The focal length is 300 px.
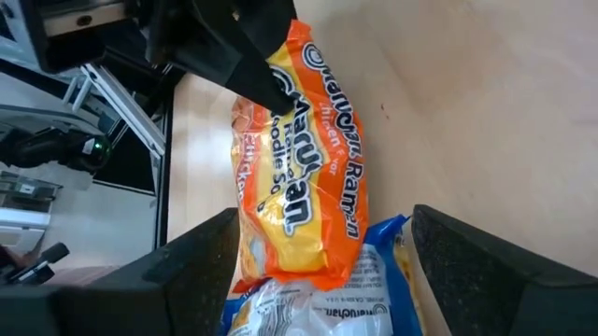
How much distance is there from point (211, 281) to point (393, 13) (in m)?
0.179

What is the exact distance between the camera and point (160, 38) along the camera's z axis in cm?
14.9

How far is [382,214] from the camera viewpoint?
0.153 meters

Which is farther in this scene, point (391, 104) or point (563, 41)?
point (391, 104)

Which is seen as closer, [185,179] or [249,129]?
[249,129]

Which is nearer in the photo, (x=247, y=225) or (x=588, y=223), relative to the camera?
(x=588, y=223)

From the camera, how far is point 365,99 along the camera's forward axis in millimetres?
179

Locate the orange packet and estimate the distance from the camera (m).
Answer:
[308, 177], 0.135 m

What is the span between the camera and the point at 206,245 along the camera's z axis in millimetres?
72

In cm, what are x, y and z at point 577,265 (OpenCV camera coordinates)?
(9.2, 3.2, 9.8)

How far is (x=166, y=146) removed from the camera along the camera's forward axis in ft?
1.349

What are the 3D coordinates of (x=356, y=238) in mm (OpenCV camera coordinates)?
(24, 30, 127)

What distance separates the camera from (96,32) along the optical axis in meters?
0.149

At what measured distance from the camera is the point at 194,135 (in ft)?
1.150

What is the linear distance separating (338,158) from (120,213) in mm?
2877

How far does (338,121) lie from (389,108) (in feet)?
0.121

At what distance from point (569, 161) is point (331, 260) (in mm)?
93

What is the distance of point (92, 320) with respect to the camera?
38 mm
